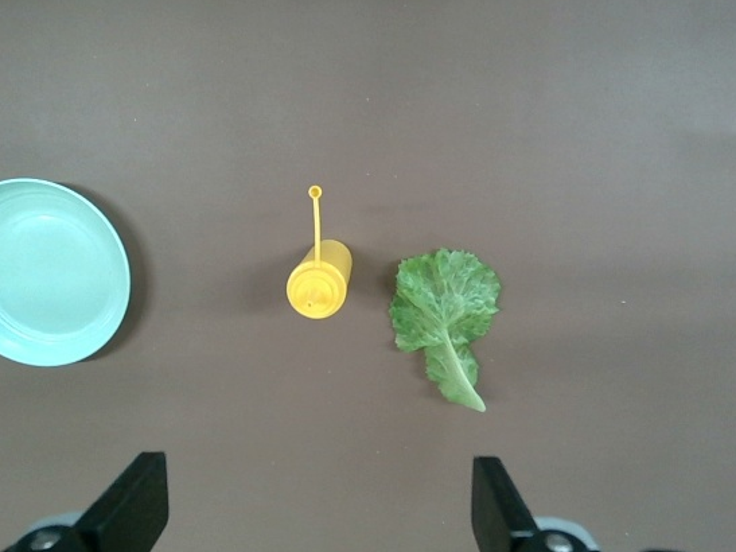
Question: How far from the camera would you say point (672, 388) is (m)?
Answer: Roughly 0.573 m.

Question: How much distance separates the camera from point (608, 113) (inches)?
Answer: Roughly 20.5 in.

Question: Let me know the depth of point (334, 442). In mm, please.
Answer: Roughly 589 mm.

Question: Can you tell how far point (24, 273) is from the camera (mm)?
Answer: Roughly 550 mm.

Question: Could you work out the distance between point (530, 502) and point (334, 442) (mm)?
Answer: Roughly 238 mm.

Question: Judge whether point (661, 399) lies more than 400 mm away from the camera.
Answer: Yep.

